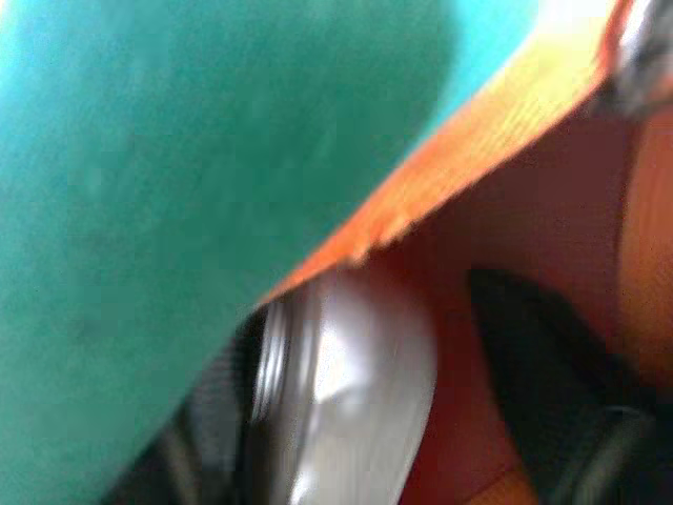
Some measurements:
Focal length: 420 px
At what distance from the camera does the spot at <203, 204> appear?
5.2 cm, roughly.

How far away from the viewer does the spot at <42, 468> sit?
Depth: 5.2 cm.

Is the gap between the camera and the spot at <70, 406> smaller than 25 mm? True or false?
False

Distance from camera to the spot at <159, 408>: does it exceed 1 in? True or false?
True

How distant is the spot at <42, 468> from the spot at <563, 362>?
Close to 7.7 cm.

